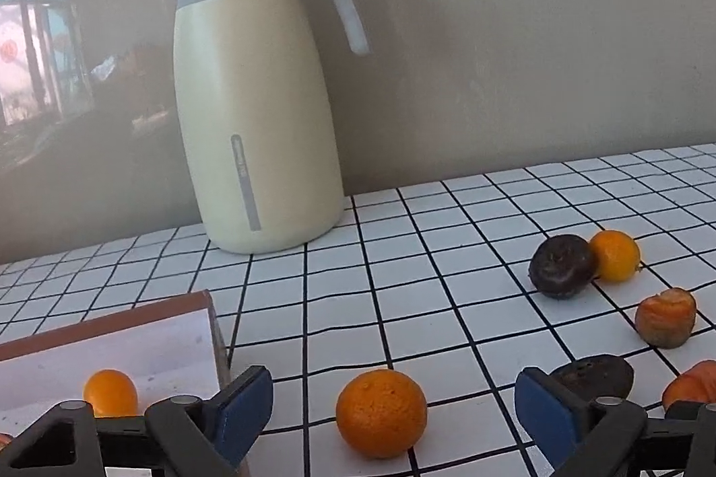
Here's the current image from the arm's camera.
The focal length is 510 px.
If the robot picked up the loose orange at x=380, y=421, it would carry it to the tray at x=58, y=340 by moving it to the left in the frame.
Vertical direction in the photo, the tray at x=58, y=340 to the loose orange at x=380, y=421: down.
